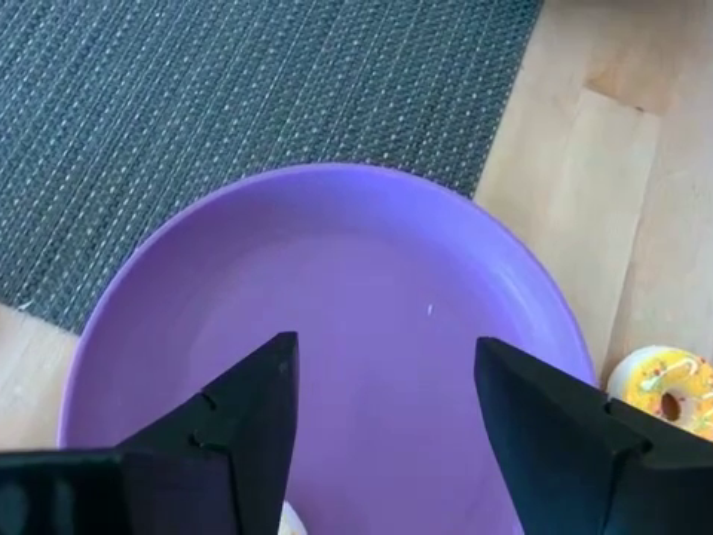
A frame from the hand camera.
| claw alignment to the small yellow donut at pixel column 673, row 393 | right by 0.128 m, then down by 0.063 m |
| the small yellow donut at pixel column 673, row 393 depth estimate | 0.204 m |
